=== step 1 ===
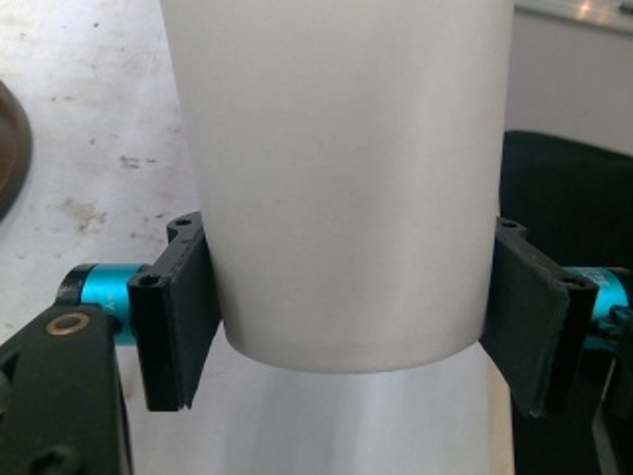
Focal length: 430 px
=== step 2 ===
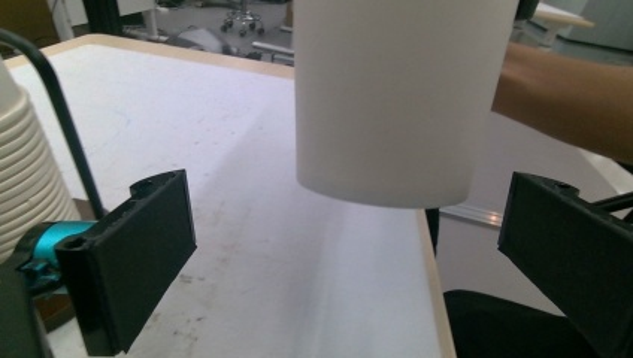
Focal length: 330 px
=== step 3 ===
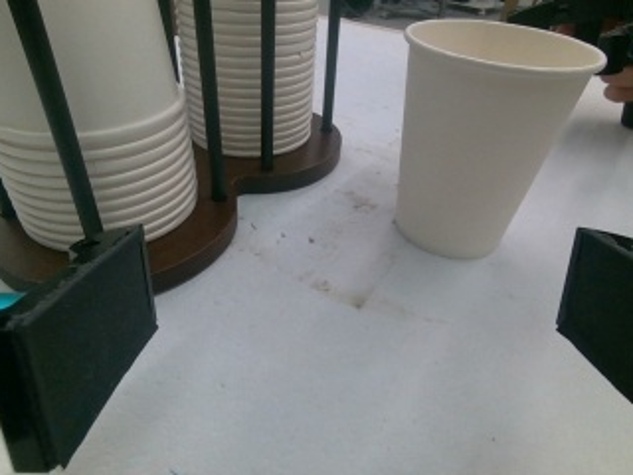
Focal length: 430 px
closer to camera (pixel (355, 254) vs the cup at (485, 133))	the cup at (485, 133)
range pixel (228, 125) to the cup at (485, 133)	13 cm
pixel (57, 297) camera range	6 cm
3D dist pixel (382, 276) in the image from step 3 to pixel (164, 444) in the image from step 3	11 cm
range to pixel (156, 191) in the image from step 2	8 cm
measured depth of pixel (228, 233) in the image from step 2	24 cm
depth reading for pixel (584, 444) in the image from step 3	13 cm
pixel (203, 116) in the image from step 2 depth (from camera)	38 cm
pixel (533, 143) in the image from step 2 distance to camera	194 cm
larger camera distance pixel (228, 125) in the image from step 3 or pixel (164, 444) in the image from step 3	pixel (228, 125) in the image from step 3
